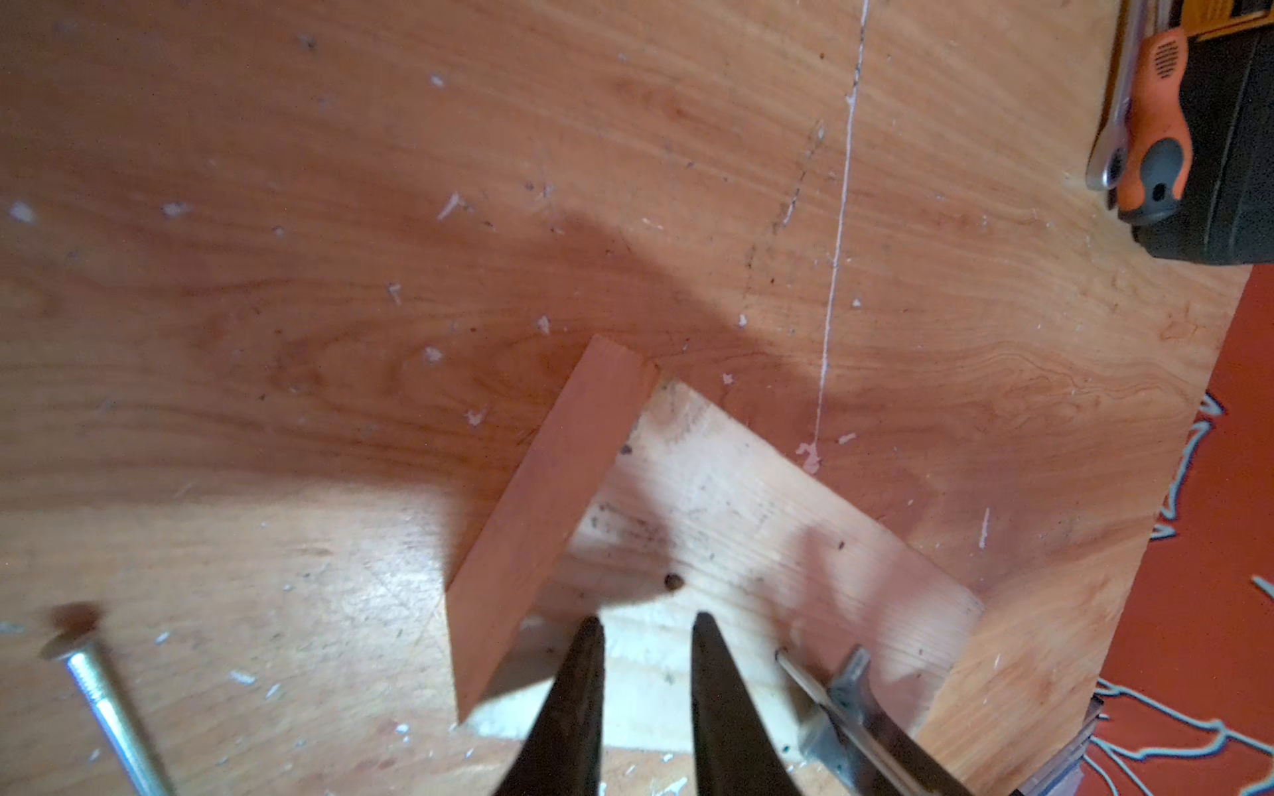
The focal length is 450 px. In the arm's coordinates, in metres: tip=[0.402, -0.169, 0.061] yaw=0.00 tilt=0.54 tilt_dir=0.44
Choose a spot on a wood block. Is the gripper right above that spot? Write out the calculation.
Wood block: pixel (661, 526)
Spot straight below the gripper: (631, 618)
Gap right in the image ~ 0.007 m
Gap up in the image ~ 0.020 m
Image right, in the arm's axes = (cos(yaw), sin(yaw)) = (cos(0.00), sin(0.00)) = (1.000, 0.000)
Image up, in the arm's axes = (-sin(yaw), cos(yaw)) = (0.000, 1.000)
Move = gap right * image right + gap up * image up = 0.007 * (1.000, 0.000) + 0.020 * (0.000, 1.000) = (0.007, 0.020) m
Target = tip + move = (0.402, -0.169) + (0.007, 0.020) = (0.409, -0.149) m
Distance to move = sqrt(0.007**2 + 0.020**2) = 0.021 m
Lined up (within 0.02 m)? 0.021 >= 0.02, so no
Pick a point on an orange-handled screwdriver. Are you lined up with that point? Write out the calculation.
Orange-handled screwdriver: pixel (1161, 150)
Spot straight below the gripper: (631, 618)
Gap right in the image ~ 0.310 m
Gap up in the image ~ 0.124 m
Image right, in the arm's axes = (cos(yaw), sin(yaw)) = (cos(0.00), sin(0.00)) = (1.000, 0.000)
Image up, in the arm's axes = (-sin(yaw), cos(yaw)) = (0.000, 1.000)
Move = gap right * image right + gap up * image up = 0.310 * (1.000, 0.000) + 0.124 * (0.000, 1.000) = (0.310, 0.124) m
Target = tip + move = (0.402, -0.169) + (0.310, 0.124) = (0.712, -0.045) m
Distance to move = sqrt(0.310**2 + 0.124**2) = 0.334 m
Lined up (within 0.02 m)? 0.334 >= 0.02, so no
